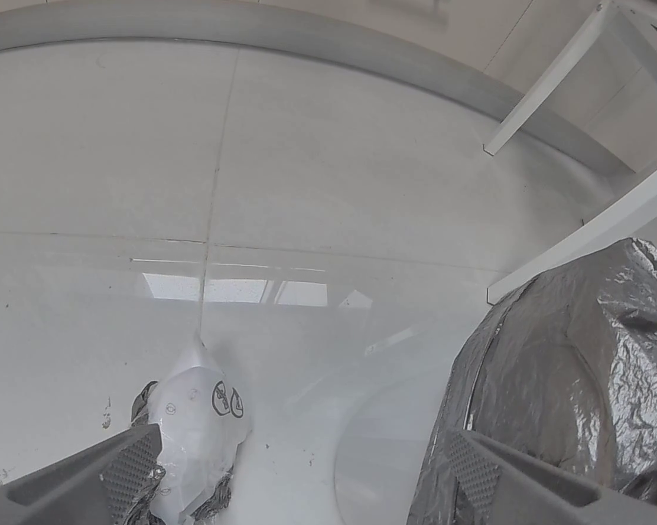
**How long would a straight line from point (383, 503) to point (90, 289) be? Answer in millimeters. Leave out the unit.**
360

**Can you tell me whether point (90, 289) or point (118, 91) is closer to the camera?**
point (90, 289)

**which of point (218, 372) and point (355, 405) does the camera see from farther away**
point (355, 405)

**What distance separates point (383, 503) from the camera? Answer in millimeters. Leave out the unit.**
245

